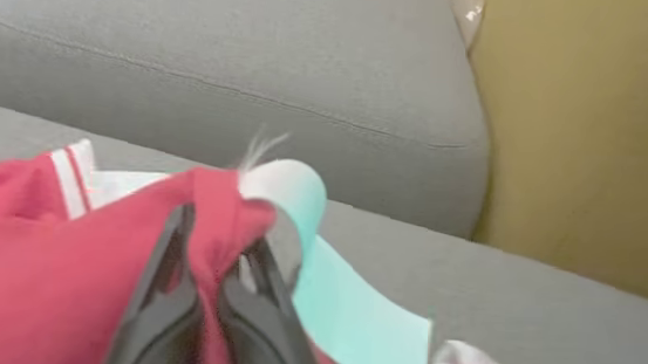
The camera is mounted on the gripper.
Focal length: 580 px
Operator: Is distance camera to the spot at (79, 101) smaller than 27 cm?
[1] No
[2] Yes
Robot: 1
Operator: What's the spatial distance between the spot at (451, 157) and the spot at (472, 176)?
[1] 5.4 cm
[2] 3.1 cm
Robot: 2
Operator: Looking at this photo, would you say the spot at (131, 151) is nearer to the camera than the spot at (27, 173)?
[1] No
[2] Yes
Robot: 1
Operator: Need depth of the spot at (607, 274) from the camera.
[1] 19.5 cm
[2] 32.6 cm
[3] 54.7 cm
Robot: 3
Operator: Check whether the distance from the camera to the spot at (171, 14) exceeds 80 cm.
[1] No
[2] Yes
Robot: 1
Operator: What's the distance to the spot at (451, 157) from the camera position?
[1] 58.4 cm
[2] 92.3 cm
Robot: 1
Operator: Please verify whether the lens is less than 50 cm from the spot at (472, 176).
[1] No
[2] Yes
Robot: 1
